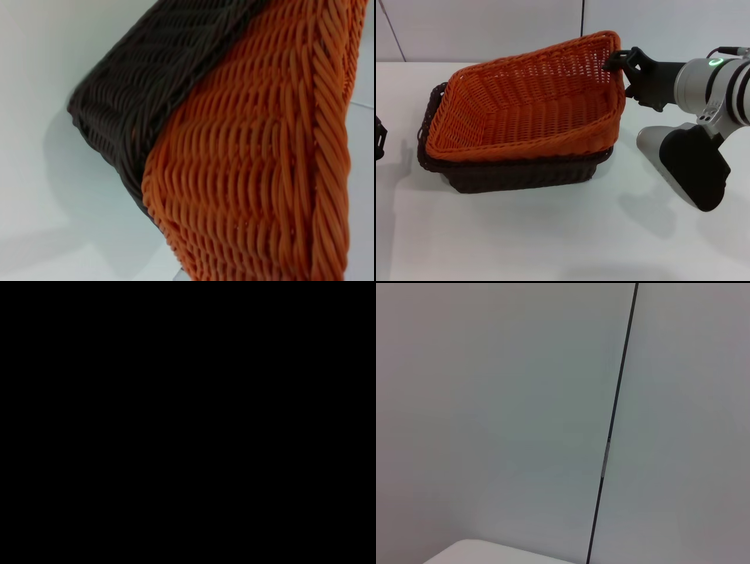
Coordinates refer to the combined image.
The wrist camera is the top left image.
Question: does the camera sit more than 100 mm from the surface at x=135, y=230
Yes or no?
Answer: yes

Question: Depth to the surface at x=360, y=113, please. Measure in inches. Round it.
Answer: 21

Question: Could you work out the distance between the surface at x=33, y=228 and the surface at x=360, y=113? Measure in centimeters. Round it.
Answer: 47

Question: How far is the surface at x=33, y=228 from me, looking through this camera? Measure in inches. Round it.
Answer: 10

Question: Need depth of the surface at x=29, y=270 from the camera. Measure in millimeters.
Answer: 260

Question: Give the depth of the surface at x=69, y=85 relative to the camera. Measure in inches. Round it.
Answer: 9

